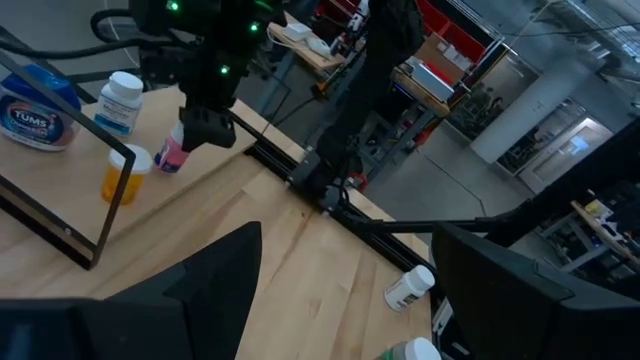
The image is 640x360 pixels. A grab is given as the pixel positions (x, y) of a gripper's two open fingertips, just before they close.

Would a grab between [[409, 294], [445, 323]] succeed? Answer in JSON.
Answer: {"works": false, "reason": "misses"}

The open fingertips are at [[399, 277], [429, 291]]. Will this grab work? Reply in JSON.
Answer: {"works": true}

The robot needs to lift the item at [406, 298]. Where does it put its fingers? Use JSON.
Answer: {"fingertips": [[403, 269], [426, 298]]}

